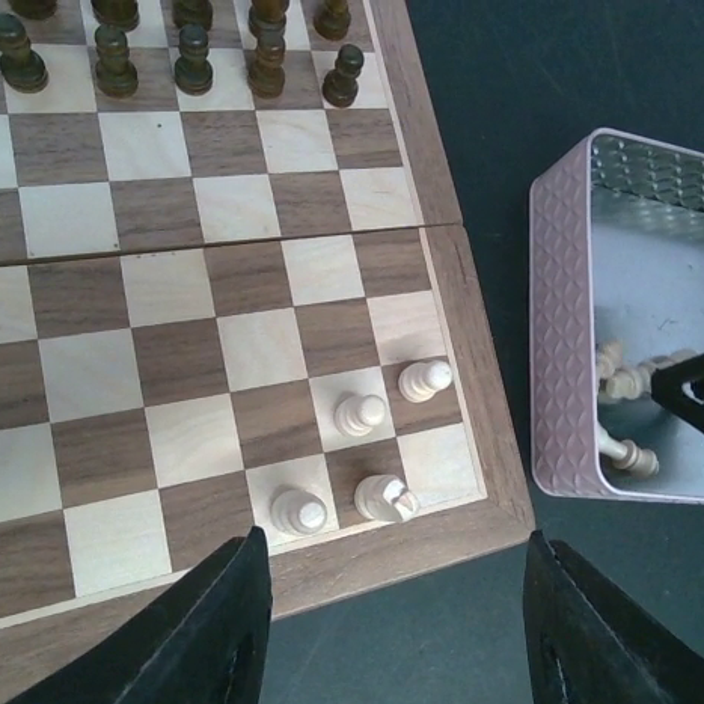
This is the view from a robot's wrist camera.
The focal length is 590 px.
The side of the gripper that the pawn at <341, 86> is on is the left.
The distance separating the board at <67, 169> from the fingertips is 21 cm.
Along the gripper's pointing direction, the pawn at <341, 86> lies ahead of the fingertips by 21 cm.
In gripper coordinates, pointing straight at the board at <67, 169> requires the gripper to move up.
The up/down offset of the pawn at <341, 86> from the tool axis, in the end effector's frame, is 7 cm up.
